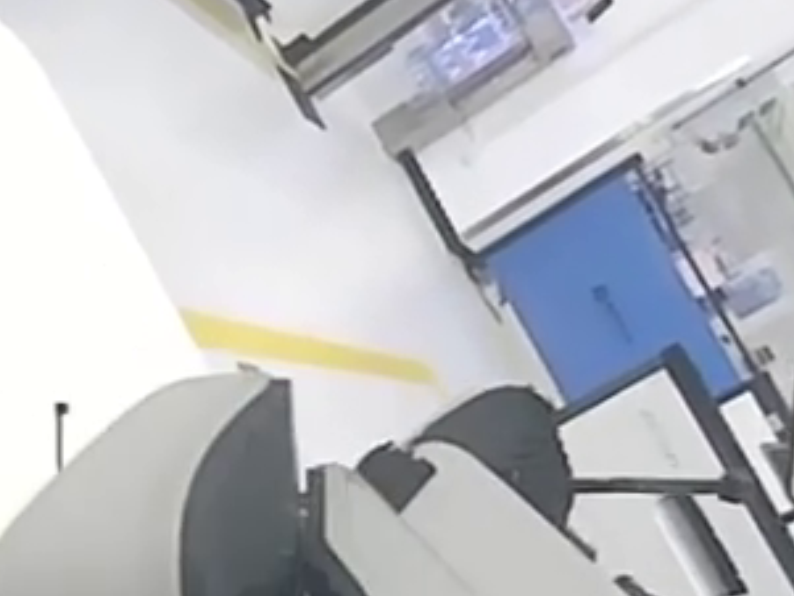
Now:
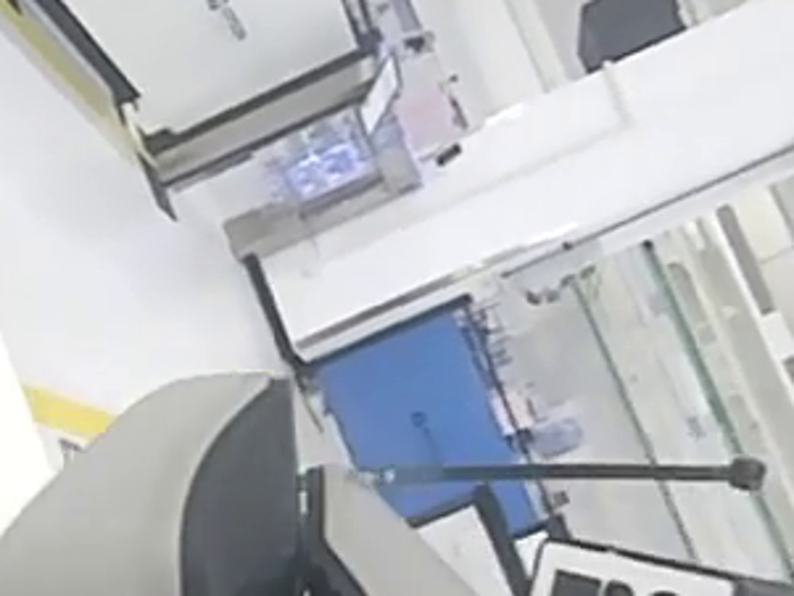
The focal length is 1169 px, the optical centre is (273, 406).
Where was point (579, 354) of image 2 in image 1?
[767, 199]
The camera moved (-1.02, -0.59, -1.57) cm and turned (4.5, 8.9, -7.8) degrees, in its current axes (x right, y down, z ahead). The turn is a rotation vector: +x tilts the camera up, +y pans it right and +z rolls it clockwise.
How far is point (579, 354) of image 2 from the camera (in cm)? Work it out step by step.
Match in image 1: (767, 199)
Lens distortion: small
Without the rotation = (767, 199) rotated by (-4.5, -8.9, 7.8) degrees = (578, 353)
Parallax in x = 578 - 579 = -1 px, too small to triangulate
Depth by eye ≈ 447.0 cm
